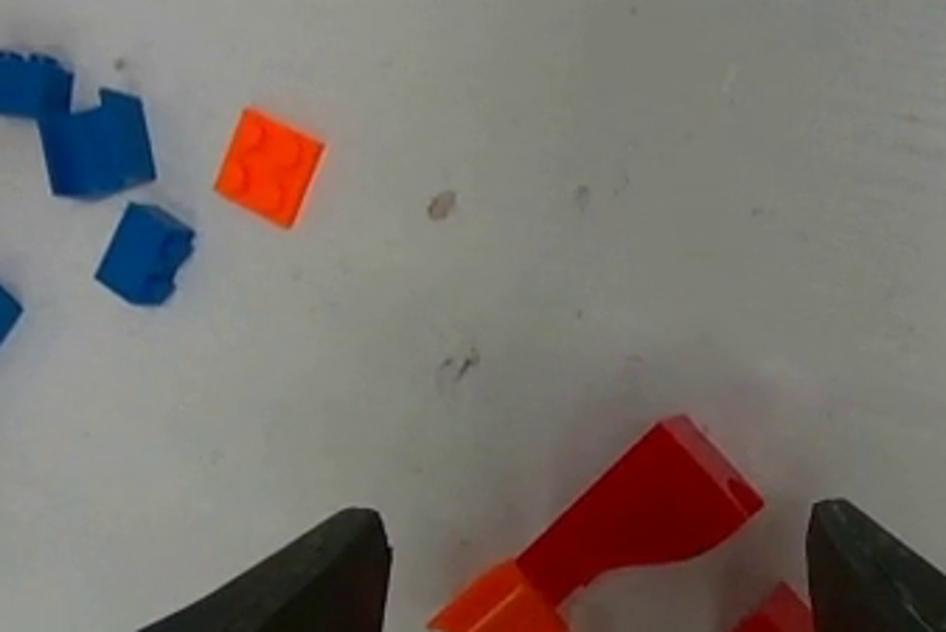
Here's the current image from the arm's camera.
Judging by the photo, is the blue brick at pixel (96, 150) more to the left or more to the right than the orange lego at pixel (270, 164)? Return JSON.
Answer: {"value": "left"}
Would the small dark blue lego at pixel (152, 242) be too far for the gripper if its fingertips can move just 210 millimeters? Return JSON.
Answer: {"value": false}
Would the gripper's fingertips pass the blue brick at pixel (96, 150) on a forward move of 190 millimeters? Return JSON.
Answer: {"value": true}
